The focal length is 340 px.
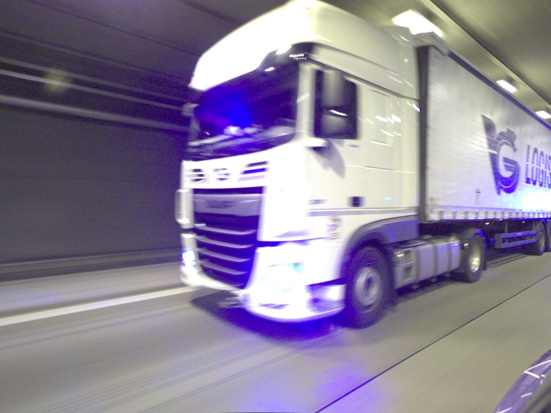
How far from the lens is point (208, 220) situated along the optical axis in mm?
5217

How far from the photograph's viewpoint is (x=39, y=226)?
7523 millimetres

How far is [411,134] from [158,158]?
692cm

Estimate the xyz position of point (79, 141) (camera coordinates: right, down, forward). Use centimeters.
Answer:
(-479, -152, 813)

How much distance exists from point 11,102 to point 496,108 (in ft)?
33.4

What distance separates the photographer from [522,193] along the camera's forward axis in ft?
28.4

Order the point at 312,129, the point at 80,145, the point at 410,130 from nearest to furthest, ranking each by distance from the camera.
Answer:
the point at 312,129, the point at 410,130, the point at 80,145

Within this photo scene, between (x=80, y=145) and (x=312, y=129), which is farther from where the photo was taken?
(x=80, y=145)

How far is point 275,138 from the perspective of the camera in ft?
13.7

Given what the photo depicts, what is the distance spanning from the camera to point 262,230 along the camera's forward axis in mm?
4220

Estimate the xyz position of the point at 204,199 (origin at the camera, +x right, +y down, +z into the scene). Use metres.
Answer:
(-1.14, -0.11, 5.36)

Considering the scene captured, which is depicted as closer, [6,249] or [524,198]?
[6,249]

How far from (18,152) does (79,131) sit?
4.47 feet

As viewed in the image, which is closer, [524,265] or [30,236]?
[30,236]

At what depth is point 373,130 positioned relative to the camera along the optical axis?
4.33 meters

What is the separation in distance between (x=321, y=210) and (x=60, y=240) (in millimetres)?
6956

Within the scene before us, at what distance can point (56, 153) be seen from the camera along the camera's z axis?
25.5 ft

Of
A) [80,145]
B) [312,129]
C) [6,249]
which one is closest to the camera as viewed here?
[312,129]

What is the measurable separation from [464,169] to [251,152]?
4102 millimetres

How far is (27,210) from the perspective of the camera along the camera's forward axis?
291 inches

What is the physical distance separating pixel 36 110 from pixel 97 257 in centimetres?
355

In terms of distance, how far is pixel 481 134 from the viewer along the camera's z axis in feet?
22.3

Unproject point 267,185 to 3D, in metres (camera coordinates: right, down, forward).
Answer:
(-0.10, -0.24, 4.14)
